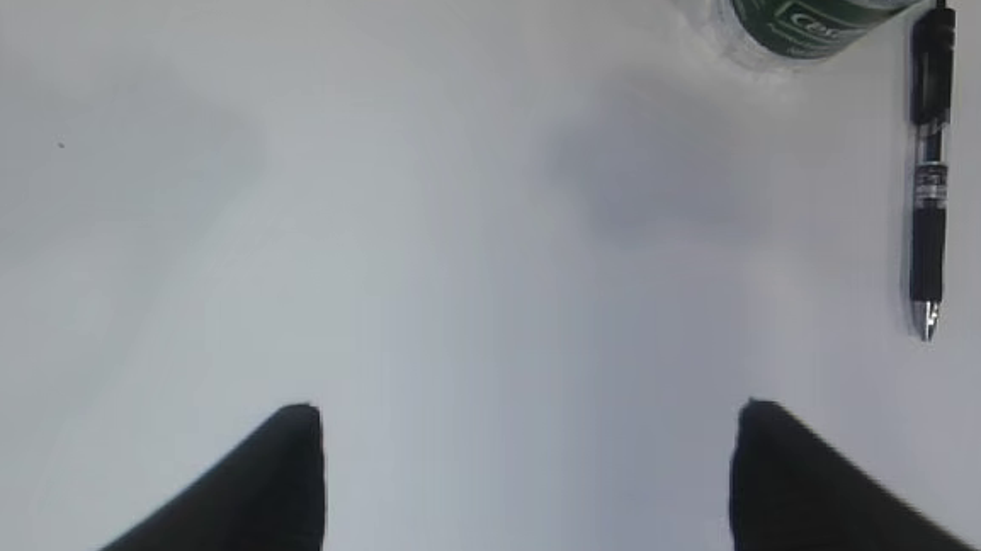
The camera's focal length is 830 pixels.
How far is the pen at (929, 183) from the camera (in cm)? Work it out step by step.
Actual size ≈ 13.8 cm
Endpoints: (926, 340), (934, 9)
Size in the image = √((934 − 926)² + (340 − 9)²) = 331 px
Distance = focal length × actual size ÷ size in the image = 830 × 13.8 ÷ 331 = 34.6 cm
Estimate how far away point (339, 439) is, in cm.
31.8
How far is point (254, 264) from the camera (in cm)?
32.0
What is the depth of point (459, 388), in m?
0.33
